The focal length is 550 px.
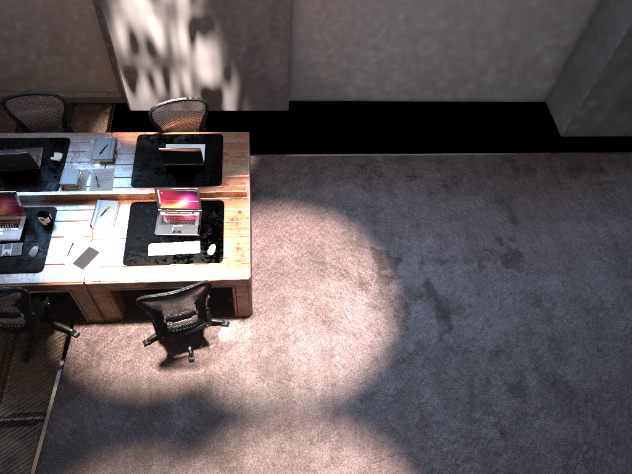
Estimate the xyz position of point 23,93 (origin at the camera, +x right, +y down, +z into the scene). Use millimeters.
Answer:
(-2811, -1380, 5264)

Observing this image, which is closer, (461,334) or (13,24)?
(461,334)

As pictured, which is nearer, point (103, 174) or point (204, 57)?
point (103, 174)

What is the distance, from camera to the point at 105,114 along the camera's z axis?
6662mm

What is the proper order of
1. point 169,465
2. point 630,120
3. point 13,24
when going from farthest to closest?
point 630,120, point 13,24, point 169,465

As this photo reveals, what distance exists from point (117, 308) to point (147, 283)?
22.6 inches

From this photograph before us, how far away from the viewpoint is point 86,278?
4564mm

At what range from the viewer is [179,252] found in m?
4.74

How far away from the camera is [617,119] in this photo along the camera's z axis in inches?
269

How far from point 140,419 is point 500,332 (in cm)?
344

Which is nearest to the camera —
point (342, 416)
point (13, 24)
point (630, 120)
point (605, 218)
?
point (342, 416)

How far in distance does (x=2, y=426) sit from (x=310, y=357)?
266 cm

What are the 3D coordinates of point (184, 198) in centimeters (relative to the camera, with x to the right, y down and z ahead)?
(-118, -34, 489)

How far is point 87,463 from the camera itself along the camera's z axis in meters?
4.44

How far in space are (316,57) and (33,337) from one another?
427cm

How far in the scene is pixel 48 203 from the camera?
195 inches

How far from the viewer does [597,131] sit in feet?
22.9

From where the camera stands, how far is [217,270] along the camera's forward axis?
469cm

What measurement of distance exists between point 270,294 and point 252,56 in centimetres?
265

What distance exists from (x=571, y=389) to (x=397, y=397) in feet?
5.41

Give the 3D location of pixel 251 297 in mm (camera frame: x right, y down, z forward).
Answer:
(-589, 549, 4995)

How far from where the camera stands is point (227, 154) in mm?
5447
